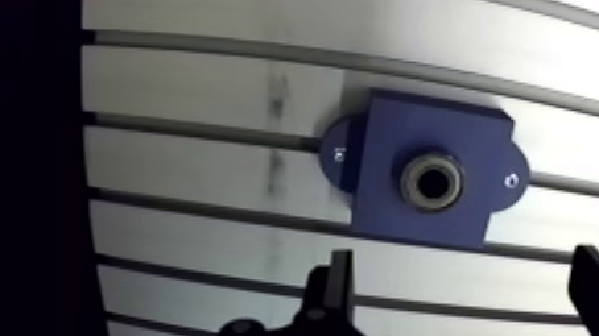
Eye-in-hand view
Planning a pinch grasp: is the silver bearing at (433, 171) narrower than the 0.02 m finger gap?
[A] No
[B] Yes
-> A
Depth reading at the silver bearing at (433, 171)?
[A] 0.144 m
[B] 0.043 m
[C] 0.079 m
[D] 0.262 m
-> D
